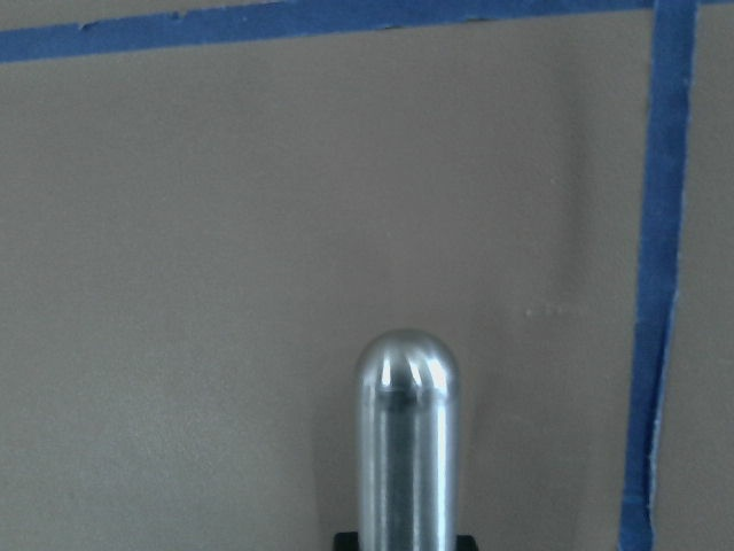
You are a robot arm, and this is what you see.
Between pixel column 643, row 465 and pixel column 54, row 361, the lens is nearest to pixel column 643, row 465.
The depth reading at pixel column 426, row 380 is 15.3 cm.
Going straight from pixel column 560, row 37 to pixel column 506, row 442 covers 11.4 cm.
